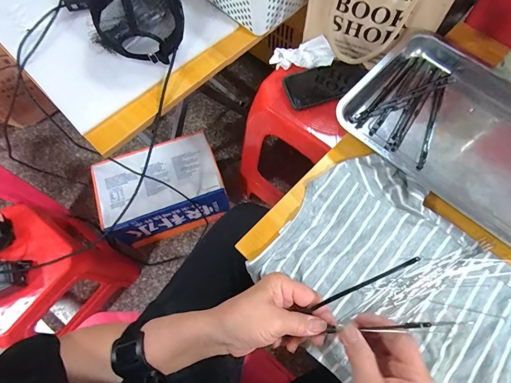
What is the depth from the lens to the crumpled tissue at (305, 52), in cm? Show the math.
Edge pixels: (270, 64), (330, 47)
True size parallel to the image plane ≈ 12.8 cm
Size in the image = √((330 − 270)² + (64 − 47)²) = 62 px
Focal length ≈ 310 px
Distance = focal length × true size / size in the image = 310 × 12.8 / 62 = 64.0 cm
